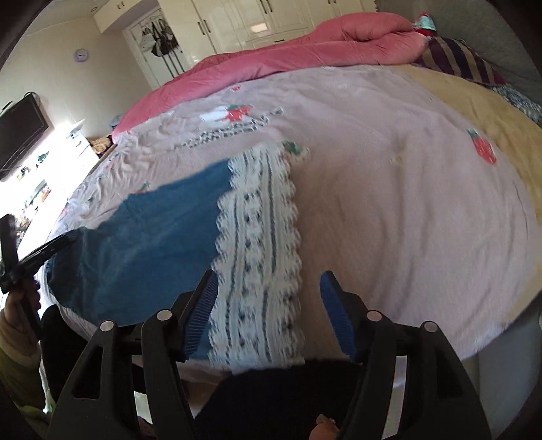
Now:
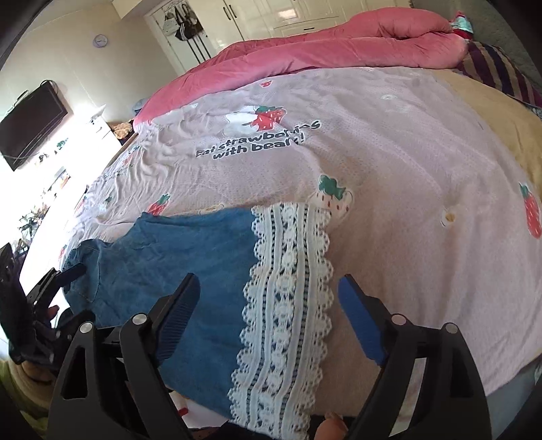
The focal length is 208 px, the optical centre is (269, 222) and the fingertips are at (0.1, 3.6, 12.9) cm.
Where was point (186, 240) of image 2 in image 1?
[168, 200]
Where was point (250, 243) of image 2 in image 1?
[223, 185]
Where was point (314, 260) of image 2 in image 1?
[277, 181]
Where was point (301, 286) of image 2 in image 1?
[267, 205]
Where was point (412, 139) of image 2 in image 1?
[363, 110]
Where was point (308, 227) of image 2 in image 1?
[271, 157]
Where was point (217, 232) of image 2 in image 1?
[195, 186]
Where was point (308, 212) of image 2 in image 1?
[271, 146]
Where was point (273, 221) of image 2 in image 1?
[245, 157]
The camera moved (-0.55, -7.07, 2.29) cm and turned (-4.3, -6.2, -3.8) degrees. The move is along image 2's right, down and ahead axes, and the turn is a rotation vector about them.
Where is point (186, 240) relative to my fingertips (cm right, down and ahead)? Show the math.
In image 1: (168, 200)
Lens distortion: small
With the camera's turn undone = (168, 200) rotated by (4.3, 6.2, 3.8) degrees = (196, 180)
Parallax in y = 180 - 240 = -60 px
Pixels from centre = 180 - 222 = -42 px
Depth = (focal length × move down - pixels from centre × move ahead) / parallax = (208 × (-7.07) - (-42) × 2.29) / (-60) = (-1470.56 - (-96.18)) / (-60) = -1374.38 / (-60) = 22.9 cm
Right of the camera ≈ -9.6 cm
Down from the camera ≈ 2.0 cm
Offset = (right, down, depth) - fingertips = (-9.6, 2.0, 22.9) - (0.1, 3.6, 12.9) = (-9.7, -1.6, 10.0) cm
Between the fingers? no
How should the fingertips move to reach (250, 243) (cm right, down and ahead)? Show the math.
In image 1: (223, 185)
Lens distortion: small
With the camera's turn undone = (223, 185) rotated by (4.3, 6.2, 3.8) degrees = (249, 167)
Parallax in y = 167 - 243 = -76 px
Pixels from centre = 167 - 222 = -55 px
Depth = (focal length × move down - pixels from centre × move ahead) / parallax = (208 × (-7.07) - (-55) × 2.29) / (-76) = (-1470.56 - (-125.95)) / (-76) = -1344.61 / (-76) = 17.7 cm
Right of the camera = (x - centre x) × depth / focal length = (250 - 269) × 17.7 / 208 = -1.6 cm
Down from the camera = (y - centre y) × depth / focal length = (243 - 222) × 17.7 / 208 = 1.8 cm
Offset = (right, down, depth) - fingertips = (-1.6, 1.8, 17.7) - (0.1, 3.6, 12.9) = (-1.7, -1.8, 4.8) cm
Between the fingers? no
